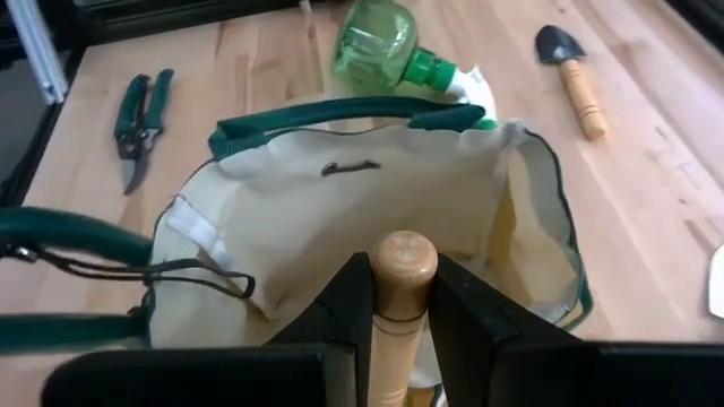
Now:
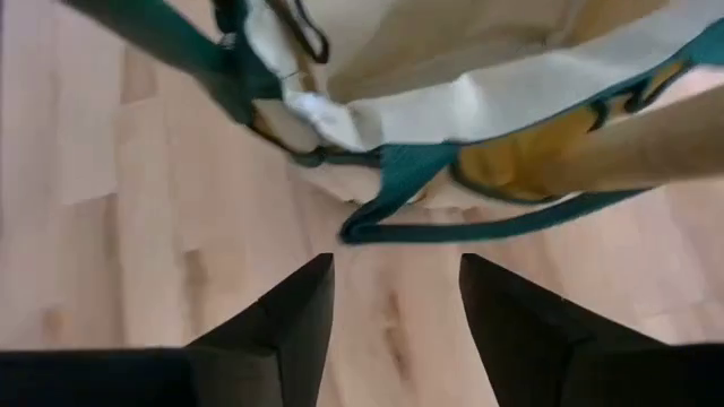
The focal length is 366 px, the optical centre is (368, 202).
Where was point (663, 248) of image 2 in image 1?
out of view
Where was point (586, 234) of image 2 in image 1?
out of view
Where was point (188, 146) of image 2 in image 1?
hidden
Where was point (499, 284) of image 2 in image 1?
on the gripper
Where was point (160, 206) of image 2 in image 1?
hidden
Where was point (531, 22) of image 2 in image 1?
[454, 252]
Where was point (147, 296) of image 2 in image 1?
out of view
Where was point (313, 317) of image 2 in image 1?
on the gripper
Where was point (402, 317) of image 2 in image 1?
out of view
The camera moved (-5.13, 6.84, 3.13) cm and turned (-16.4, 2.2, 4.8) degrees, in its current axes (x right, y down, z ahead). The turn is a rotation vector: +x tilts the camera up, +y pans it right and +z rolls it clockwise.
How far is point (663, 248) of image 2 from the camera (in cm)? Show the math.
In image 1: out of view, so can't triangulate
Depth ≈ 21.8 cm
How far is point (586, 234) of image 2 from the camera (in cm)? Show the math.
In image 1: out of view, so can't triangulate
Depth ≈ 22.5 cm
